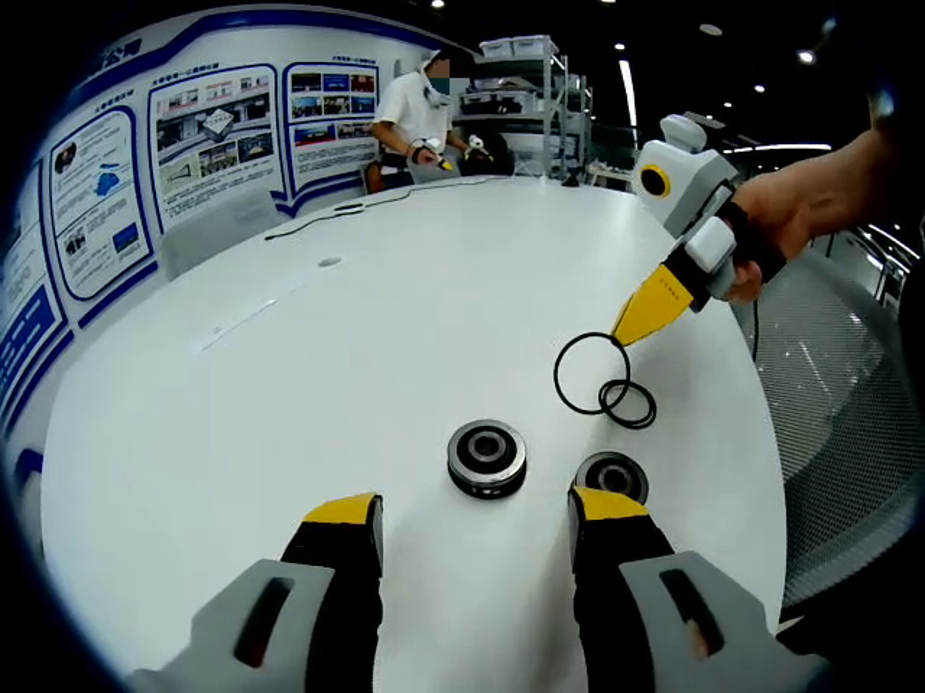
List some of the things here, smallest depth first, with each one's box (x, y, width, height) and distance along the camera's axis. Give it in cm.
1. round metal bearing: [574, 450, 75, 54]; 13.8 cm
2. round metal bearing: [448, 420, 78, 80]; 14.9 cm
3. plastic storage bin: [461, 90, 77, 24]; 185.1 cm
4. plastic storage bin: [502, 133, 76, 26]; 215.9 cm
5. plastic storage bin: [567, 111, 20, 23]; 256.4 cm

